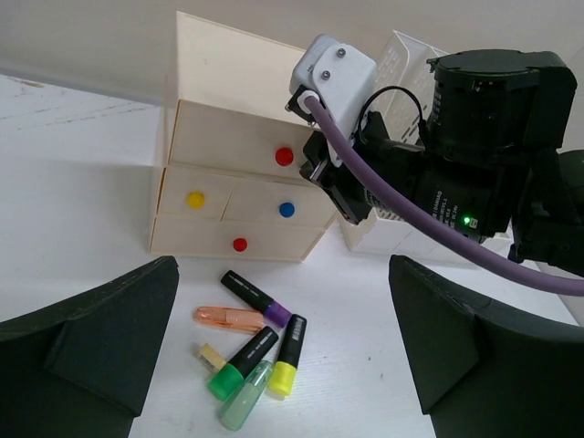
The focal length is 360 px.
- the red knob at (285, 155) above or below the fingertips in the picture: Above.
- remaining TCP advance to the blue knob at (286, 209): 0.206 m.
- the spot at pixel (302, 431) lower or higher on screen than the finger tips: Lower.
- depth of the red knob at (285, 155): 0.364 m.
